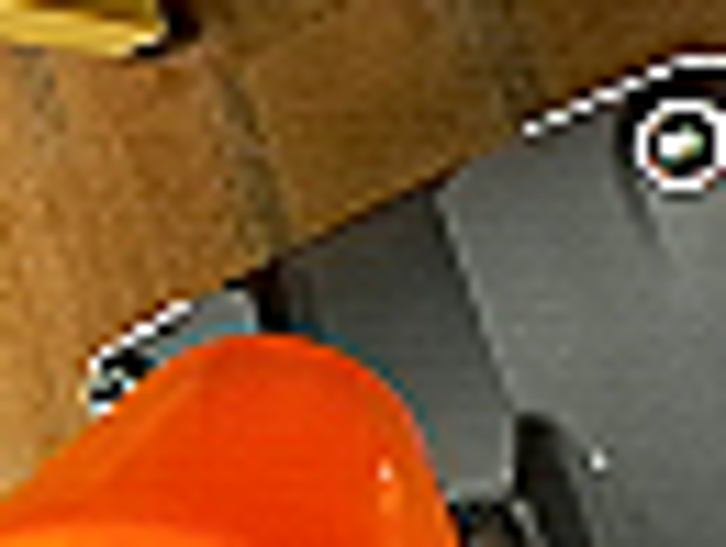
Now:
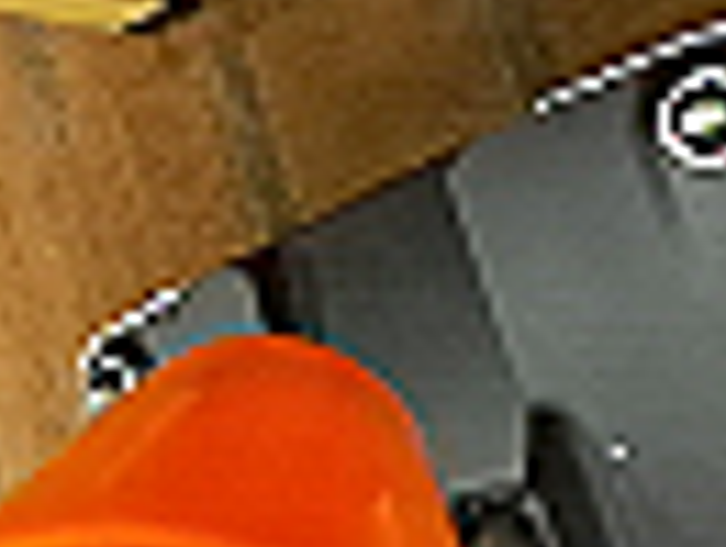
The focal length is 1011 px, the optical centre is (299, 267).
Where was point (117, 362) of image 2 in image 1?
[116, 374]
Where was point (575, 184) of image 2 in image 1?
[558, 206]
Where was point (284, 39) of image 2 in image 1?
[282, 65]
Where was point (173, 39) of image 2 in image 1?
[173, 64]
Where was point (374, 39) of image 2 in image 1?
[368, 65]
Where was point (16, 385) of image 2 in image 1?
[17, 398]
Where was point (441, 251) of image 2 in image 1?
[432, 269]
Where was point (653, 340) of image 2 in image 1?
[633, 353]
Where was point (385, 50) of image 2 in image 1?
[378, 75]
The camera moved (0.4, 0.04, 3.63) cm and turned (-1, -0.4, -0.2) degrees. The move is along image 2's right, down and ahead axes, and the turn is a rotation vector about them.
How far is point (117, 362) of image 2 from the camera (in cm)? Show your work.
Same point in image 1: (116, 374)
Lens distortion: small
Corrected for the turn = (116, 374) rotated by (1, 0.4, 0.2) degrees = (123, 355)
Disparity in y = 355 - 362 = -7 px, too small to triangulate
Depth by eye ~ 88.0 cm
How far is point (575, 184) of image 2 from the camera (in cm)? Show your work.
Same point in image 1: (558, 206)
Lens distortion: small
Corrected for the turn = (558, 206) rotated by (1, 0.4, 0.2) degrees = (566, 189)
Disparity in x = 566 - 575 = -9 px, too small to triangulate
Depth by eye ~ 62.5 cm
